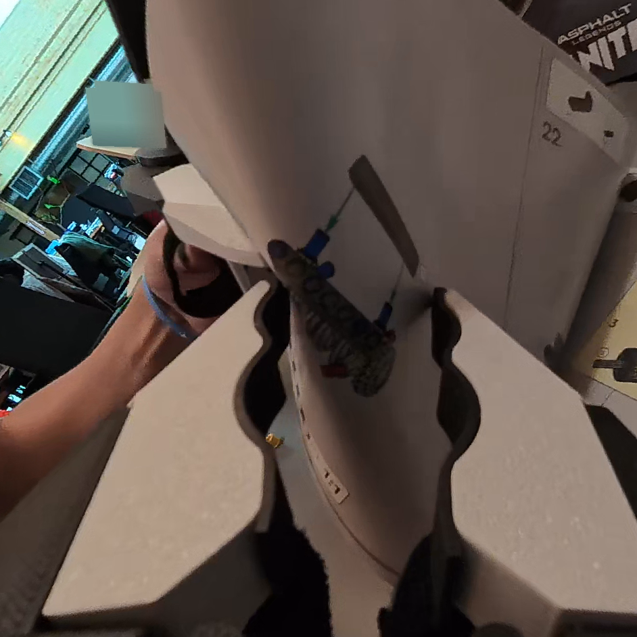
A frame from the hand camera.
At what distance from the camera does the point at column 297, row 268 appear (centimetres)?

About 12.5 cm.

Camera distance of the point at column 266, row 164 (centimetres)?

Somewhere near 12.2 cm.

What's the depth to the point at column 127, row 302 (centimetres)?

Roughly 41.2 cm.

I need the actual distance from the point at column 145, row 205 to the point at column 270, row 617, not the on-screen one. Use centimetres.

My estimate is 18.3 cm.

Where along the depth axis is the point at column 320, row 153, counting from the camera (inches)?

Roughly 4.9 in.

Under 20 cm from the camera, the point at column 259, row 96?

Yep.

